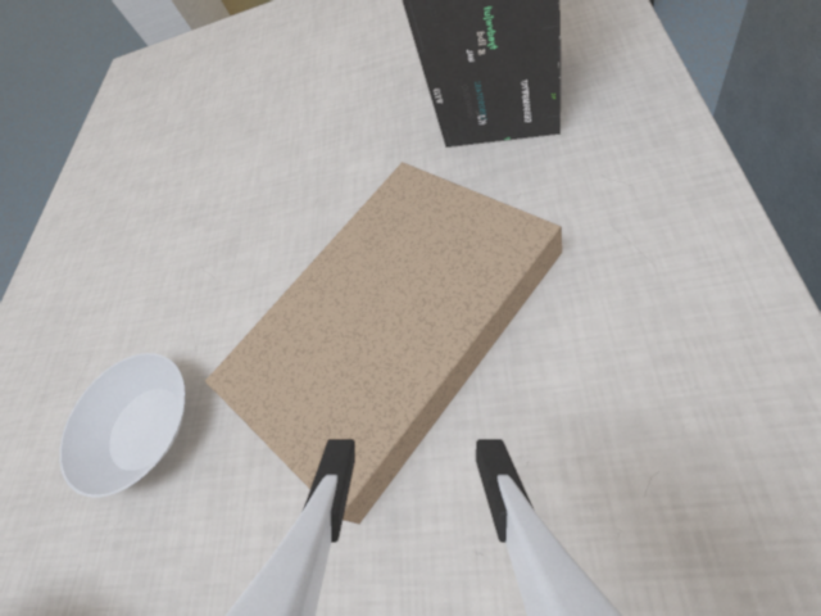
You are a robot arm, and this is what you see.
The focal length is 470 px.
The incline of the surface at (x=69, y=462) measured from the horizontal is 52 deg.
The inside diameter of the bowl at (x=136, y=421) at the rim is 105 mm.
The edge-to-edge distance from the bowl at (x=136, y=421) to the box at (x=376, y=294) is 19 mm.
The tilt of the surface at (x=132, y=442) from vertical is 90 deg.
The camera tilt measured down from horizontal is 56 deg.
